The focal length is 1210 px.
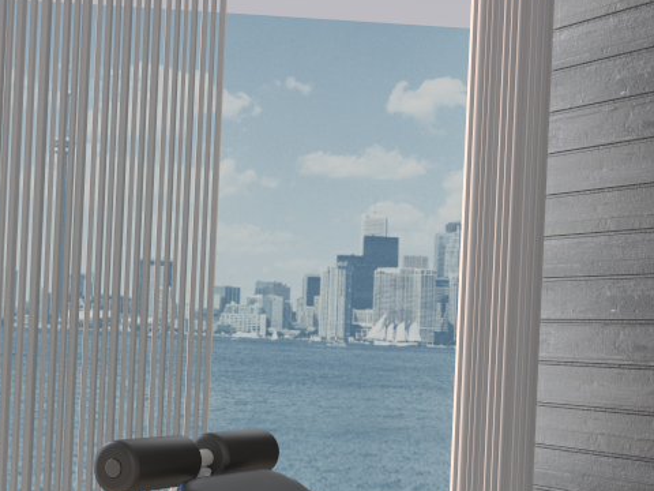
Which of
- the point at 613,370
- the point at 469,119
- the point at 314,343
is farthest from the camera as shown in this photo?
the point at 314,343

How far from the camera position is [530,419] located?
13.8 ft

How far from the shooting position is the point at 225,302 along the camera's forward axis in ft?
107

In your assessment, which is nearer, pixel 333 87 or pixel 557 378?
pixel 557 378

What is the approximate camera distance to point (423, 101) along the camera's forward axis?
3339 centimetres

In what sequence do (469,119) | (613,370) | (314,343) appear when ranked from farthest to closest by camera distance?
(314,343) > (469,119) > (613,370)

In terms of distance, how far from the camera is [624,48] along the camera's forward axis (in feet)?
11.4

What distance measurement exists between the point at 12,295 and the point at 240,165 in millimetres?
29893

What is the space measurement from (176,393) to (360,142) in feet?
98.2

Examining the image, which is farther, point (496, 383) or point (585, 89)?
point (496, 383)

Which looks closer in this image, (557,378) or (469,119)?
(557,378)

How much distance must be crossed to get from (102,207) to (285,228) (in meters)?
29.6

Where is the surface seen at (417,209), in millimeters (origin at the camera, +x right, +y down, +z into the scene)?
(2481, -974, 33143)

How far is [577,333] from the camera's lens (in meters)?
3.52

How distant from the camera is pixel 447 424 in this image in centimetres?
3269

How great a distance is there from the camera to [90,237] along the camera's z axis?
134 inches

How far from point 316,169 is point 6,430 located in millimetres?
29981

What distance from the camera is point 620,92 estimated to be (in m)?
3.46

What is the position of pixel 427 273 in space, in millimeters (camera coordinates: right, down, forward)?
(2740, 768, 33003)

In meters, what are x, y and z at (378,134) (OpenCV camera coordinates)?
(1.40, -3.00, 33.27)

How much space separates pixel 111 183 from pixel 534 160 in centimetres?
159

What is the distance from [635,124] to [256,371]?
1165 inches

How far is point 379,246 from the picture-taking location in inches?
1300
